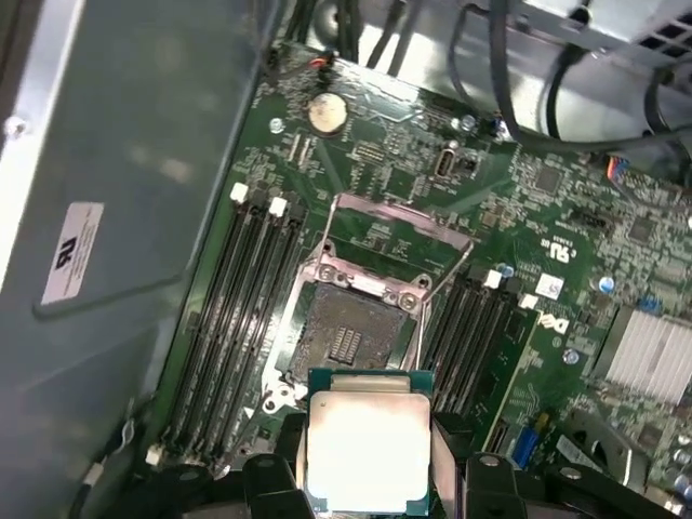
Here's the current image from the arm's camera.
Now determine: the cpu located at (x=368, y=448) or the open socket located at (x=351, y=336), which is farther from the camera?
I'd go with the open socket.

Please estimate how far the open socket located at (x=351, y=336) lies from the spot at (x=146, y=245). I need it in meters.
About 0.116 m apart.

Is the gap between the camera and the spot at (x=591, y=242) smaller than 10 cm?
Nope.

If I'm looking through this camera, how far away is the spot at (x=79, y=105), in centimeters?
The camera is 10.1 cm from the spot at (x=79, y=105).

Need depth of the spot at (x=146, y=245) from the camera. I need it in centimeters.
Around 17.2 cm.

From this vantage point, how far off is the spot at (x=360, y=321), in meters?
0.236 m, roughly.

